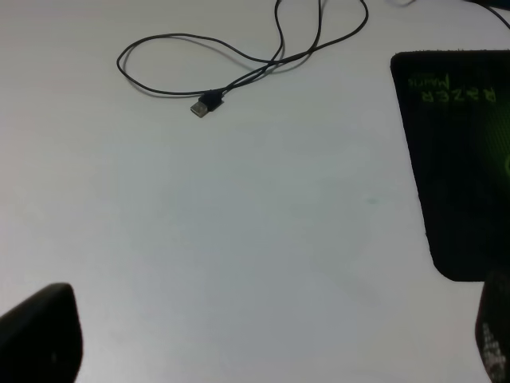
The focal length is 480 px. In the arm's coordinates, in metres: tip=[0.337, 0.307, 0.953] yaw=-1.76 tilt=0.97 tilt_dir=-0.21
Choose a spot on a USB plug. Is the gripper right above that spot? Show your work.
USB plug: pixel (203, 104)
Going straight down, the gripper lands: below the picture
Error right in the picture ≈ -0.048 m
Error up in the picture ≈ 0.276 m
Picture right, in the arm's axes = (cos(yaw), sin(yaw)) = (cos(-1.76), sin(-1.76)) = (-0.188, -0.982)
Picture up, in the arm's axes = (-sin(yaw), cos(yaw)) = (0.982, -0.188)
Move = error right × picture right + error up × picture up = -0.048 × (-0.188, -0.982) + 0.276 × (0.982, -0.188) = (0.280, -0.005) m
Goal = tip + move = (0.337, 0.307) + (0.280, -0.005) = (0.617, 0.302) m
Distance to move = √(0.280² + (-0.005)²) = 0.280 m
Lined up (within 0.02 m)? 0.280 ≥ 0.02, so no
